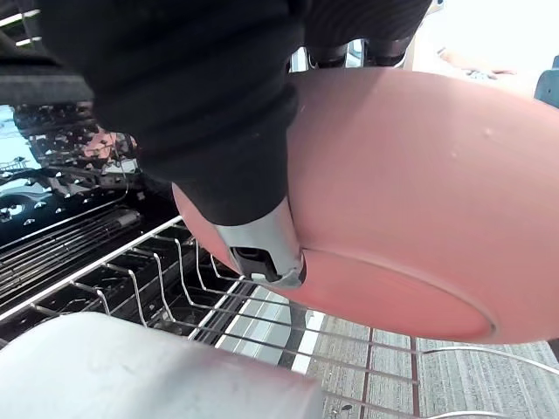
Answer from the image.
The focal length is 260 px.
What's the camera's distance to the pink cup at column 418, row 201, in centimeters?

Looks like 7.2 cm.

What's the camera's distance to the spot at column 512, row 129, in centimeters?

Looks like 6.5 cm.

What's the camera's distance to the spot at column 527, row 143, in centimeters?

Looks like 6.5 cm.

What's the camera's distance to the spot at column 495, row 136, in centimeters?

Looks like 6.6 cm.

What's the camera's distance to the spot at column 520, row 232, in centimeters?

Looks like 6.9 cm.

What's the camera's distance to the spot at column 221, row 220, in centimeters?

Looks like 7.3 cm.

